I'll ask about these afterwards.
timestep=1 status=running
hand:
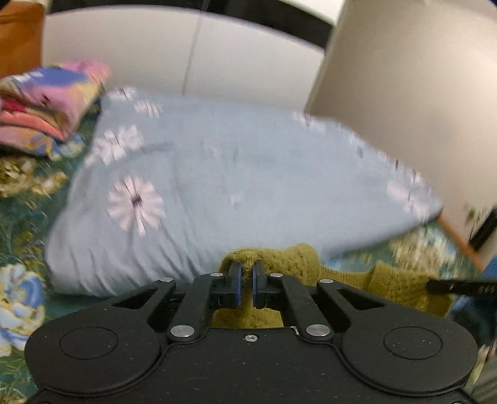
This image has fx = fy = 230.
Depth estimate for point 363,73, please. 2.36 metres
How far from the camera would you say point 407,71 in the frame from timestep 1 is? 1.82 metres
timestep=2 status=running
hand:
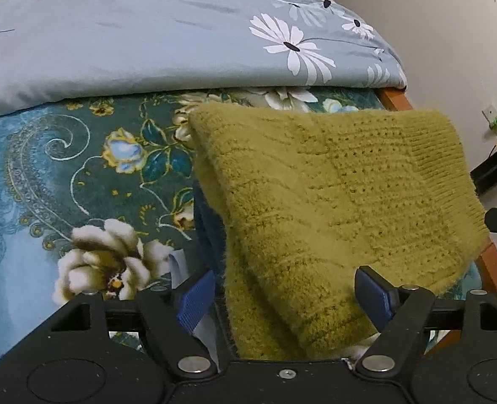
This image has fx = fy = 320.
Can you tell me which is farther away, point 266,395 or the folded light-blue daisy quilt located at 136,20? the folded light-blue daisy quilt located at 136,20
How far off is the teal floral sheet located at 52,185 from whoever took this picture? 0.39 metres
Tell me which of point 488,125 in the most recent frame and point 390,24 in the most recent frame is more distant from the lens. point 390,24 in the most recent frame
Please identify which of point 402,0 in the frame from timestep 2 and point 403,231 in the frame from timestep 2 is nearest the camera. point 403,231 in the frame from timestep 2
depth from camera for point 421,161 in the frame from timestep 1 1.86 metres
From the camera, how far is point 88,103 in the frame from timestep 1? 0.66 metres
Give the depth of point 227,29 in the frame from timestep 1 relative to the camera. 1.21 metres
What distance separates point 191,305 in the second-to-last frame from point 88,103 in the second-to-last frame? 0.95 metres
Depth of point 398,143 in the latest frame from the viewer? 0.19 metres
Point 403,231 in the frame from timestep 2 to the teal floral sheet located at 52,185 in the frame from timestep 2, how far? 0.44 metres
